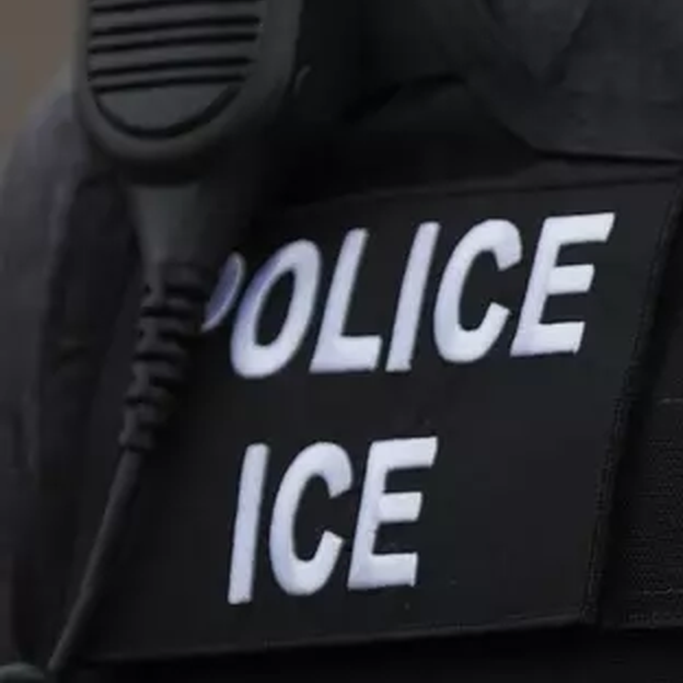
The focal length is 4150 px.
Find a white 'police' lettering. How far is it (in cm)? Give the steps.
Position in the image: (412, 301)
Edge pixels: (233, 331), (592, 270)
Size in the image = √((592 - 233)² + (331 - 270)²) = 364 px
True size ≈ 9.2 cm
Distance = focal length · true size / size in the image = 4150 · 9.2 / 364 = 104.9 cm
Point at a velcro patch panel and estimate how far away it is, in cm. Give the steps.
Position in the image: (399, 423)
Edge pixels: (97, 655), (679, 200)
Size in the image = √((679 - 97)² + (655 - 200)²) = 739 px
True size ≈ 18.4 cm
Distance = focal length · true size / size in the image = 4150 · 18.4 / 739 = 103.3 cm
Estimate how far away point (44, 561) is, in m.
1.068
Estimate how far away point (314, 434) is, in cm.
103.8
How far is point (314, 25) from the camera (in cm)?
108.4
